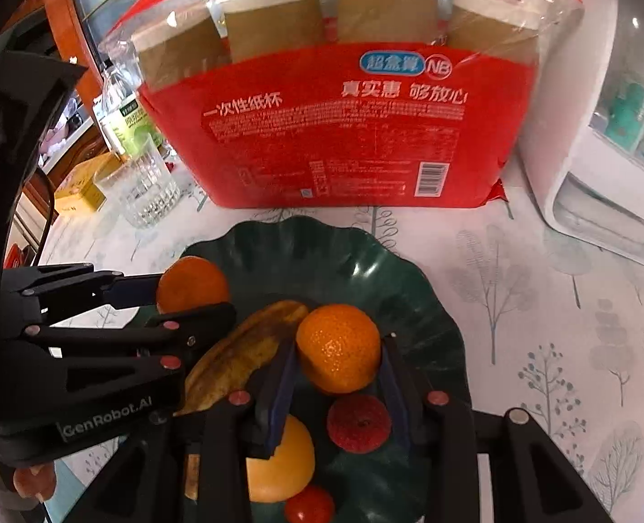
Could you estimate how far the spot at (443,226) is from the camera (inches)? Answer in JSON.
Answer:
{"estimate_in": 8.5}
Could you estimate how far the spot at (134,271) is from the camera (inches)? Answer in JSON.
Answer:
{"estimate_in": 9.5}
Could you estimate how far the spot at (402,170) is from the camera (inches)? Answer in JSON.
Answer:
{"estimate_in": 7.5}
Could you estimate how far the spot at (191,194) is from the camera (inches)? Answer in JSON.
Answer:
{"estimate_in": 11.5}
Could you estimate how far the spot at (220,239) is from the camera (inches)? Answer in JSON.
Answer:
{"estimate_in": 8.2}
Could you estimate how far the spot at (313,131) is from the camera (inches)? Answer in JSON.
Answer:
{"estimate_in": 6.6}
